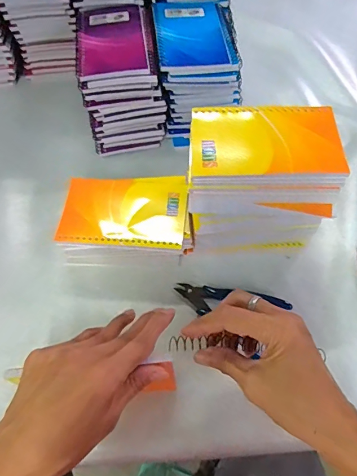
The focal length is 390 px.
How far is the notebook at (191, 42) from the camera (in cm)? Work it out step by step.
Endpoints: (155, 38), (234, 39)
Real size ≈ 9.8 cm
Size in pixels = √((234 - 155)² + (39 - 38)²) = 79 px
Distance from the camera = focal length × real size / size in pixels = 390 × 9.8 / 79 = 48.4 cm
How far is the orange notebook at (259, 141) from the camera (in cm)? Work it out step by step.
Endpoints: (189, 151), (344, 152)
Real size ≈ 13.9 cm
Size in pixels = √((344 - 189)² + (152 - 151)²) = 155 px
Distance from the camera = focal length × real size / size in pixels = 390 × 13.9 / 155 = 35.0 cm
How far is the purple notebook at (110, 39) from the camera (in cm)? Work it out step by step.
Endpoints: (76, 45), (154, 45)
Real size ≈ 9.6 cm
Size in pixels = 154 - 76 = 78 px
Distance from the camera = focal length × real size / size in pixels = 390 × 9.6 / 78 = 48.0 cm
